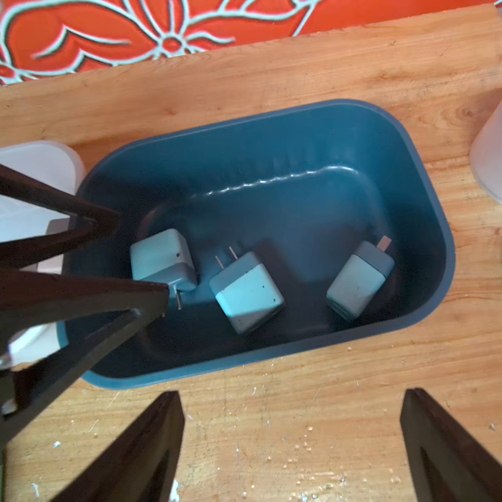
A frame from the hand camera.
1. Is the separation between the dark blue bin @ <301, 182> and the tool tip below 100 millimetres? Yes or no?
No
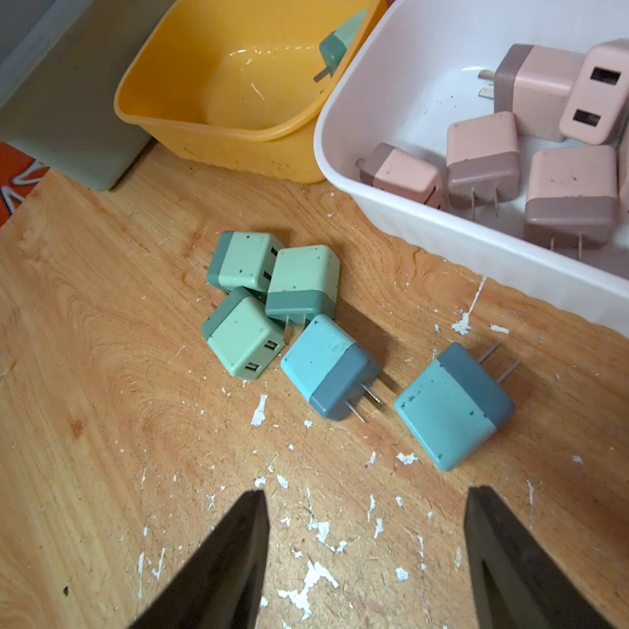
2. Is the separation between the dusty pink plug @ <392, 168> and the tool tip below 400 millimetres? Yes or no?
Yes
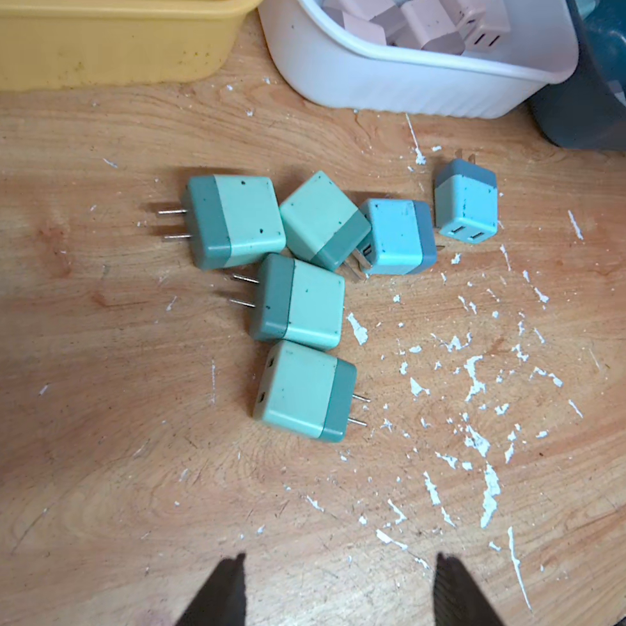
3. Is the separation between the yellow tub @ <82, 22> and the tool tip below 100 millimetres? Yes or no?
No
